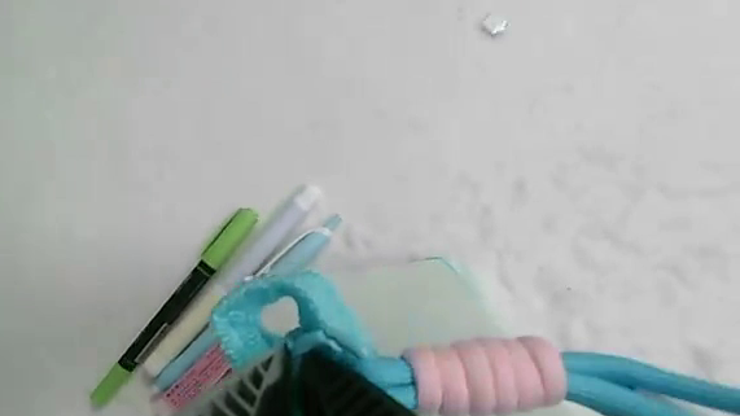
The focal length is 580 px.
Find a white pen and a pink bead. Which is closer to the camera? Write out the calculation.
White pen: pixel (280, 230), depth ≈ 31.9 cm
Pink bead: pixel (487, 373), depth ≈ 12.0 cm
Compare the depths: 12.0 < 31.9
Closer: pink bead
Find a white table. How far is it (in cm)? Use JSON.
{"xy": [106, 88], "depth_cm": 35.2}
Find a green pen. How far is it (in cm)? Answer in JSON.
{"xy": [175, 302], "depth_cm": 31.6}
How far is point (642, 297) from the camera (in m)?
0.297
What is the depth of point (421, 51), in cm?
32.9
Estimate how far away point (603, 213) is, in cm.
30.5
